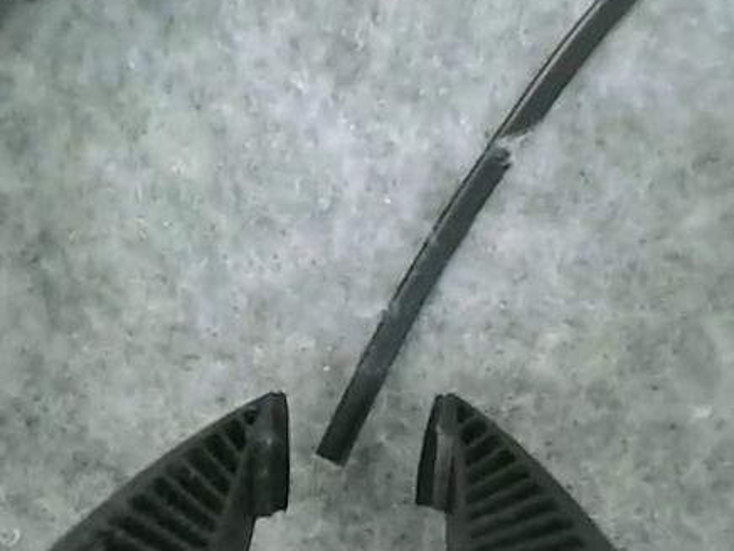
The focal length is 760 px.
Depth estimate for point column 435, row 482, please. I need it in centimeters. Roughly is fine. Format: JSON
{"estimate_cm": 11}
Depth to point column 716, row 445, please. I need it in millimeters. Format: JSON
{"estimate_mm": 144}
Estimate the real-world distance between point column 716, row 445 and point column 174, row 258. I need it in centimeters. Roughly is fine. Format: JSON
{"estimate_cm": 11}
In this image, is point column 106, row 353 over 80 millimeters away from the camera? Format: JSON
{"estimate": true}
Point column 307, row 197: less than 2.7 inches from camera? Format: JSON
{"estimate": false}
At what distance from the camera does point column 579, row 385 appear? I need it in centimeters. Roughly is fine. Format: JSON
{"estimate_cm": 14}
